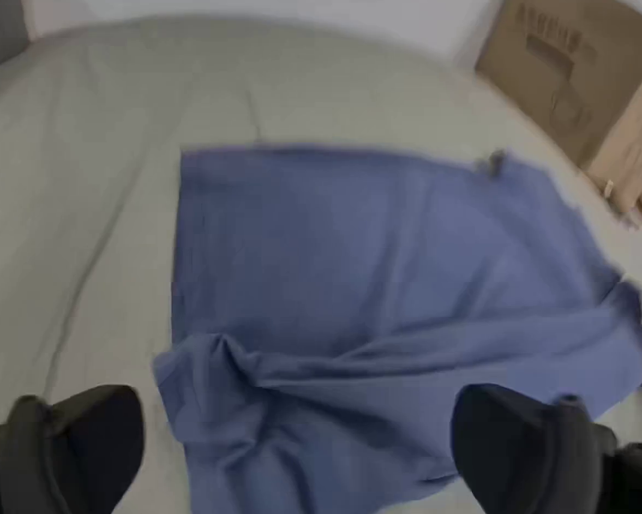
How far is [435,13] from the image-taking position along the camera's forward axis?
778 mm

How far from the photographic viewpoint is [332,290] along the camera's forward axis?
0.723 ft

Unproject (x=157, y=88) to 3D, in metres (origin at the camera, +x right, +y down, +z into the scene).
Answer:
(-0.210, -0.221, 0.328)

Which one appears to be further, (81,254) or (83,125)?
(83,125)

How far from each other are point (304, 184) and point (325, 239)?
6.4 cm

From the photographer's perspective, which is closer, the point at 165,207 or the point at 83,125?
the point at 165,207

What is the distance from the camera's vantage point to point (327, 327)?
20.3cm

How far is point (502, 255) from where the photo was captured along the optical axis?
292mm

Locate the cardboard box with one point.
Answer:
(578, 78)

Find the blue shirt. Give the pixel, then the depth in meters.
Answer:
[340, 282], 0.226 meters

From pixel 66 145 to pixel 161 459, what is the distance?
12.11 inches

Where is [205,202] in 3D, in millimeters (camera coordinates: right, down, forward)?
(-93, -44, 238)

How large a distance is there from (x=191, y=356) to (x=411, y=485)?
0.149 metres

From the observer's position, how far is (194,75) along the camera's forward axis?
365 mm

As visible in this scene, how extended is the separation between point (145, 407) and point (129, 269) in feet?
0.314

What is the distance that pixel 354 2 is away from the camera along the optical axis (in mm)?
729

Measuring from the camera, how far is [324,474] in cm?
14.7

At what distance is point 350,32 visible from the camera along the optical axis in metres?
0.722

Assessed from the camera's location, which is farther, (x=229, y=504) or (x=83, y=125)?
(x=83, y=125)
